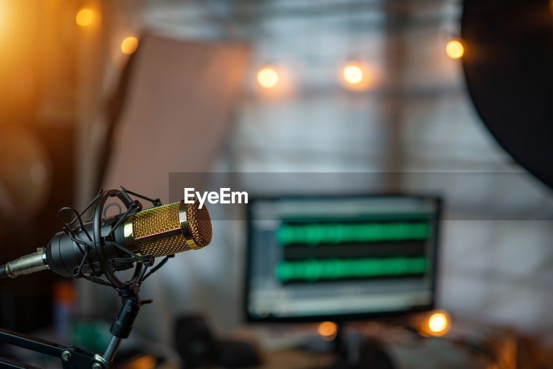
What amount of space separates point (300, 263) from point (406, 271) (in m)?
0.31

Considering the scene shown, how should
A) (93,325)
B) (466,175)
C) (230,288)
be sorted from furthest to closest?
(230,288) > (466,175) > (93,325)

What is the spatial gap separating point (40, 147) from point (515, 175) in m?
1.87

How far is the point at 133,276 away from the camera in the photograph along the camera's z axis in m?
0.57

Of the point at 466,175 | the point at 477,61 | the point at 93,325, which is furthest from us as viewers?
the point at 466,175

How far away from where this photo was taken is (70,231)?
551 millimetres

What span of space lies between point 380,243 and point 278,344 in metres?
0.41

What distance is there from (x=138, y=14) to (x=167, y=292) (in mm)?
1184

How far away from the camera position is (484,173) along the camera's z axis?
5.26ft

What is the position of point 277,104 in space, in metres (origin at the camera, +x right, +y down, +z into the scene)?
(0.00, -0.30, 1.89)

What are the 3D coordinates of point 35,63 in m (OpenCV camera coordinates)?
(-1.00, -0.50, 2.07)

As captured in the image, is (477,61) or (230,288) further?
(230,288)

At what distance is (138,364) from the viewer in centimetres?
128

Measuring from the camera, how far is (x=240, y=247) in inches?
77.5

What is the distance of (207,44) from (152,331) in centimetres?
125

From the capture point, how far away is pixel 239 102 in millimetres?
1948

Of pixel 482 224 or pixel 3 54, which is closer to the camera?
pixel 482 224

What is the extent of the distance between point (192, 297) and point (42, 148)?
3.06 feet

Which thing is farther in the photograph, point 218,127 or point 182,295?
point 182,295

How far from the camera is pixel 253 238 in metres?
1.23

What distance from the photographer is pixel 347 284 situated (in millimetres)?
1296

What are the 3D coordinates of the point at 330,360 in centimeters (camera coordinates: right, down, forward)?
(14, 47, 134)

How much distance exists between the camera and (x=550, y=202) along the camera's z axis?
1525 millimetres
